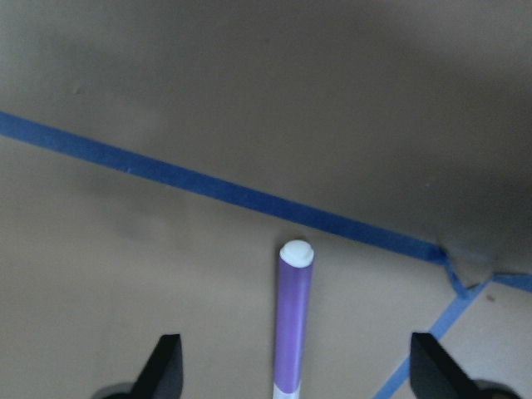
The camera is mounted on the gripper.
The purple pen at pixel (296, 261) sits 7 inches from the camera.
